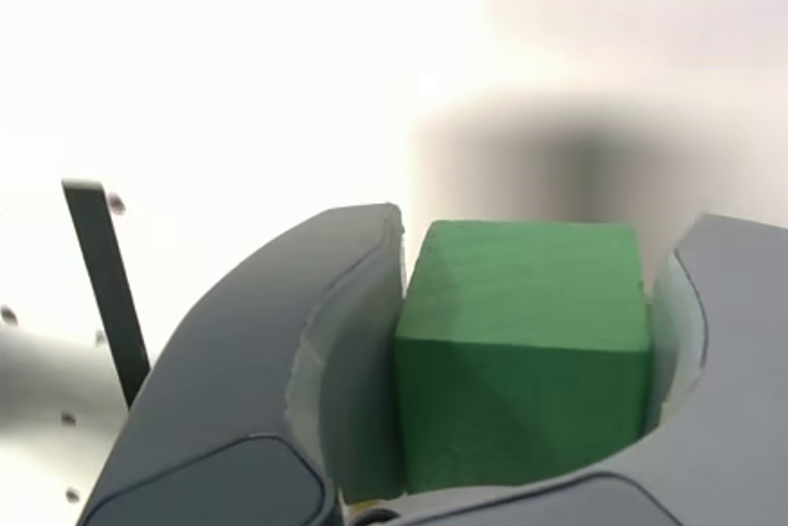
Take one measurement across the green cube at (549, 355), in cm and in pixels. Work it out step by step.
Actual span ~ 3.7 cm
Endpoints: (394, 355), (650, 355)
Span in pixels = 650 - 394 = 256 px
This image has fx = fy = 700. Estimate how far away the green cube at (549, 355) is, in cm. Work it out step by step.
Distance from the camera = focal length * actual span / span in pixels = 700 * 3.7 / 256 = 10.1 cm
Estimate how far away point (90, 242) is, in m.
0.322
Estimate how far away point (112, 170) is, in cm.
30.0
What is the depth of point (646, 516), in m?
0.058
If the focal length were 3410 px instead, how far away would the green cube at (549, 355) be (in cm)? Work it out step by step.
Distance from the camera = focal length * actual span / span in pixels = 3410 * 3.7 / 256 = 49.3 cm
